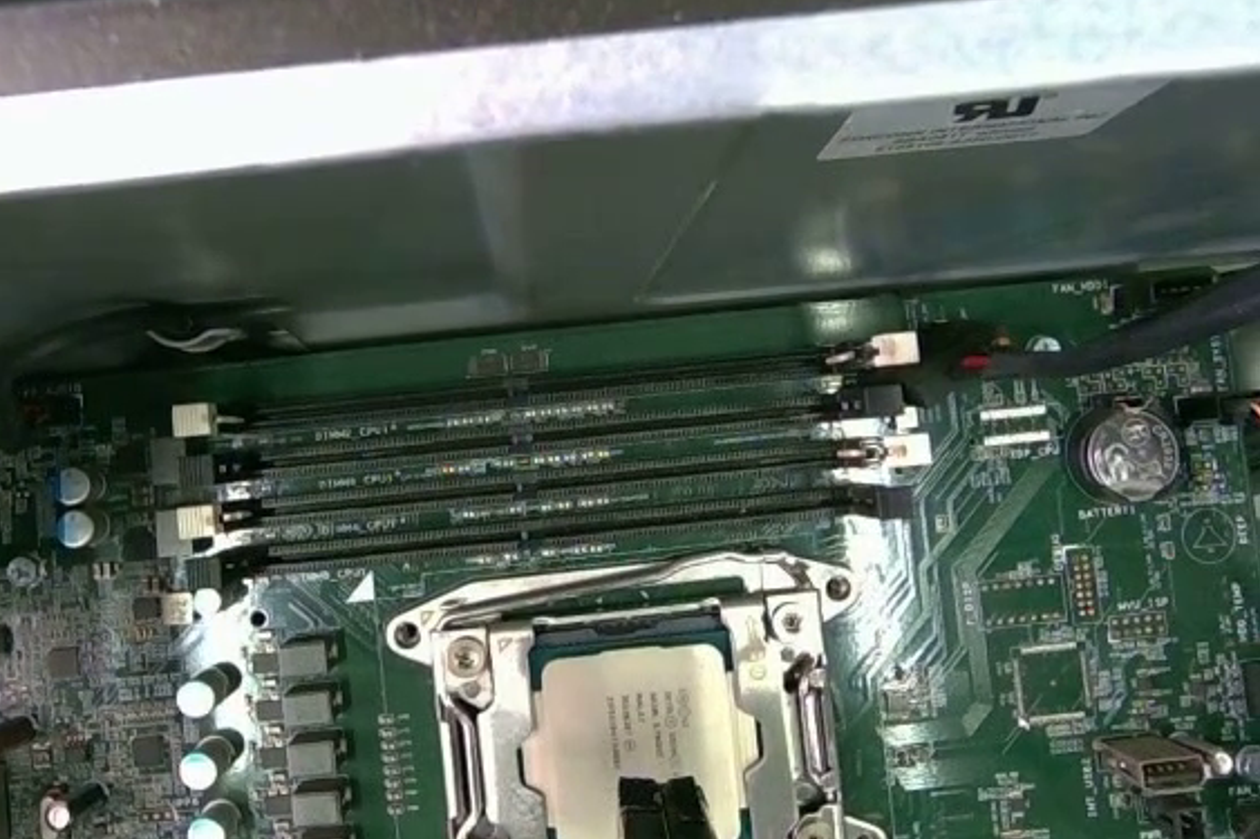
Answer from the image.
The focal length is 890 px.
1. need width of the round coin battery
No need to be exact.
1 inch
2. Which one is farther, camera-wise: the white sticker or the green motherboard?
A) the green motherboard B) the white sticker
A)
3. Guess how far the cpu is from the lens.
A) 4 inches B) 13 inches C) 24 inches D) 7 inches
D)
